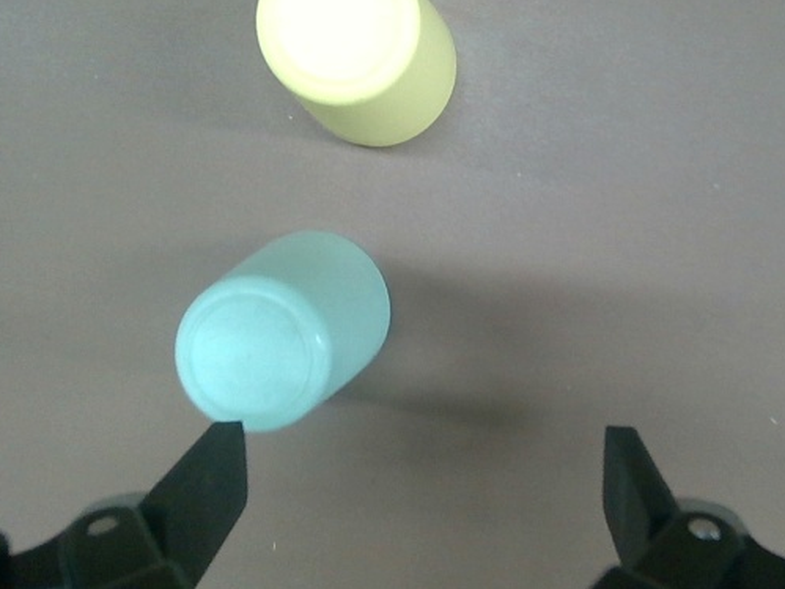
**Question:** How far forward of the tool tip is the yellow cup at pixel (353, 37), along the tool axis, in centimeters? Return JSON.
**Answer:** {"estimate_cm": 5.2}

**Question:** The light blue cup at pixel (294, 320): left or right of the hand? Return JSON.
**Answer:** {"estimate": "left"}

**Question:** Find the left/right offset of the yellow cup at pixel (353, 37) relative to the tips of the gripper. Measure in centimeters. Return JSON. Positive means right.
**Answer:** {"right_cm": -2.8}

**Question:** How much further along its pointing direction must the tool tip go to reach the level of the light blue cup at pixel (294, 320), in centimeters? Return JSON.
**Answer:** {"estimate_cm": 4.5}

